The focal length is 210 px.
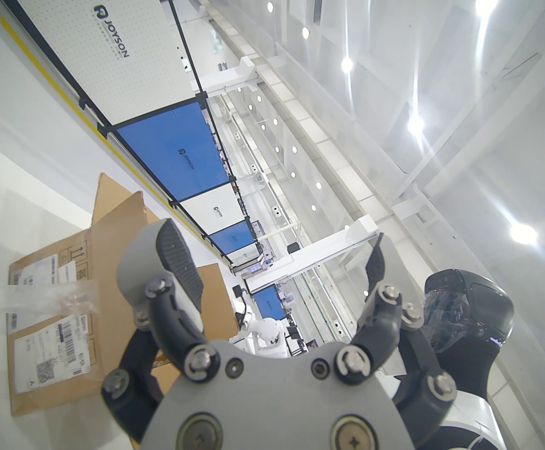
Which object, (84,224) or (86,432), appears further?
(84,224)

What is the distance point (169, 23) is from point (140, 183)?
5.475 feet

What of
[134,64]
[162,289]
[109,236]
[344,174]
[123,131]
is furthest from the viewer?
[344,174]

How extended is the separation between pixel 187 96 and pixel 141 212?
7.860 ft

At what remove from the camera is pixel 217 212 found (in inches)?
153.61

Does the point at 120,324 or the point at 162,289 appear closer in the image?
the point at 162,289

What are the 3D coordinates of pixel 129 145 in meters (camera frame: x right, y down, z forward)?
(-1.723, -0.914, 2.264)

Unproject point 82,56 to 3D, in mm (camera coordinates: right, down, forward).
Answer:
(-1612, -1377, 1491)

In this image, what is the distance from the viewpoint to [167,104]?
2080 millimetres

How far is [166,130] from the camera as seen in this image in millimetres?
2293

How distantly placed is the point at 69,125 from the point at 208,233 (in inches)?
115.61

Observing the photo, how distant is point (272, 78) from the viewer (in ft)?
21.451

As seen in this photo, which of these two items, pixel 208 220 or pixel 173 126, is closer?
pixel 173 126

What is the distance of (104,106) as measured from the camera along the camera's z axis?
6.088 feet

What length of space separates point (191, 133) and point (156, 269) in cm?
281.8

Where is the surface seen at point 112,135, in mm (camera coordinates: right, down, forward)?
(-1829, -984, 2139)

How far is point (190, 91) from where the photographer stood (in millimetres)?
2071

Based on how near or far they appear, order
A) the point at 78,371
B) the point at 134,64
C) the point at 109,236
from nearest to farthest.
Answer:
the point at 78,371 < the point at 109,236 < the point at 134,64

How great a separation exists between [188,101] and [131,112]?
1.911 ft

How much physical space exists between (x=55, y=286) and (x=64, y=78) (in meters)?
2.454

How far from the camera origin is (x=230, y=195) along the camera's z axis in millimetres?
3634

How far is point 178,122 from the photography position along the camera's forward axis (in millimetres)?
2283

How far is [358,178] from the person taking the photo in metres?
5.450
